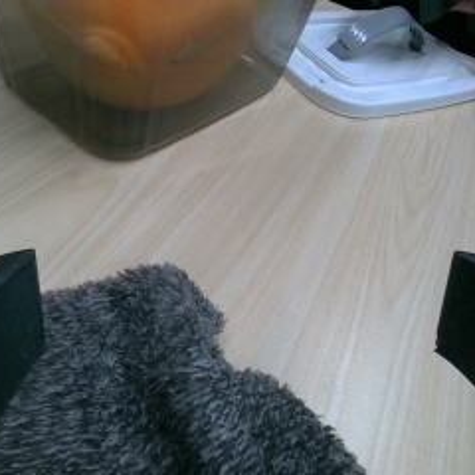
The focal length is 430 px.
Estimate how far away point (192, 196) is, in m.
0.254
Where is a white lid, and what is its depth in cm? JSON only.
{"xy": [388, 80], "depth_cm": 38.0}
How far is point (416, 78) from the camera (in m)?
0.394
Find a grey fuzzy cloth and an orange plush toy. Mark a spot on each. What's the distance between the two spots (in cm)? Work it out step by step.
Grey fuzzy cloth: pixel (133, 402), depth ≈ 15.2 cm
Orange plush toy: pixel (145, 52), depth ≈ 21.2 cm
Gap across the image ≈ 15.0 cm
Depth gap = 21.2 - 15.2 = 6.0 cm
Straight-line distance = √(gap across the image² + depth gap²) = √(15.0² + 6.0²) = 16.2 cm
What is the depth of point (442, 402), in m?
0.194
